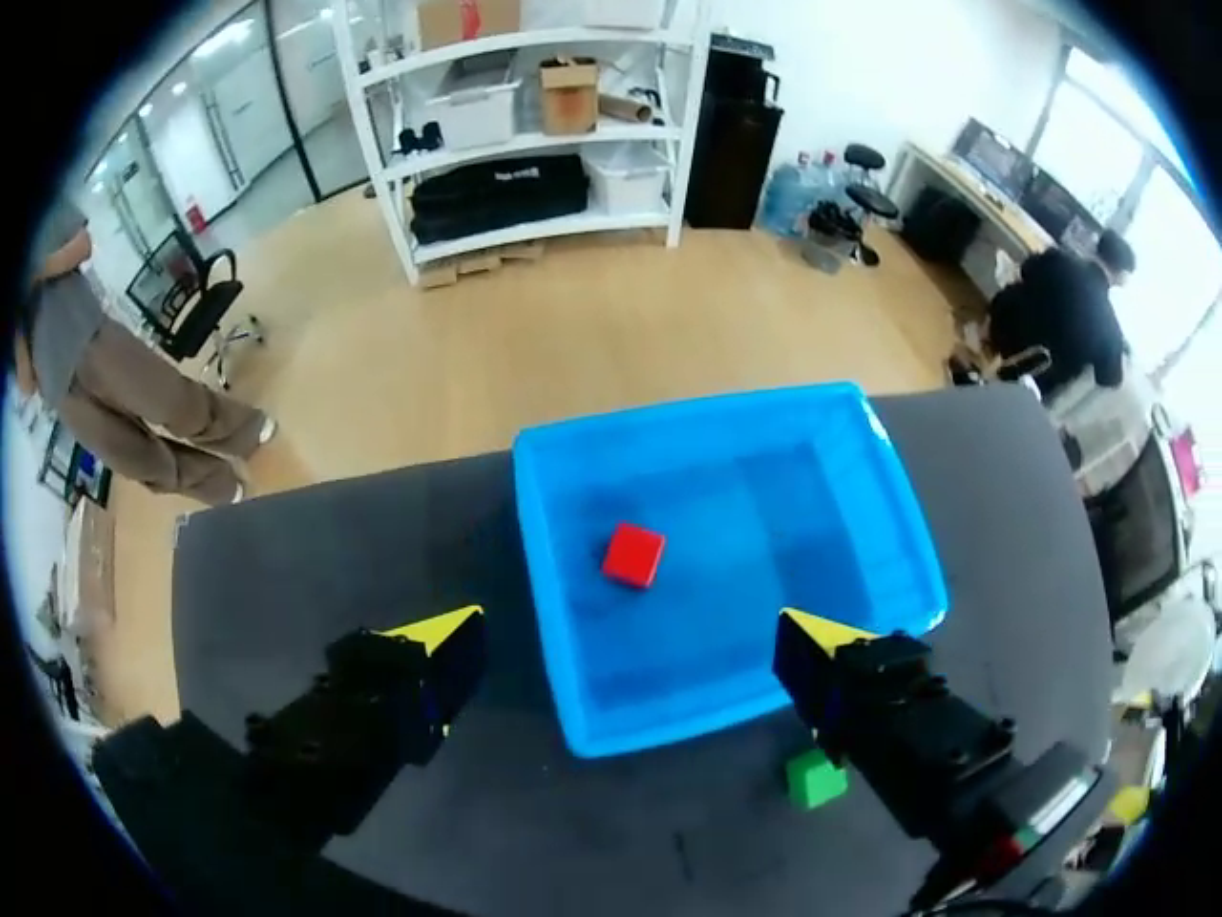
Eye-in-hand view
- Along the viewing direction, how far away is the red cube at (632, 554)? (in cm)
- 22.1 centimeters
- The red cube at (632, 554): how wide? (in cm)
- 3.0 centimeters
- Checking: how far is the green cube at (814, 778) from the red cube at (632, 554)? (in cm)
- 18.4 centimeters
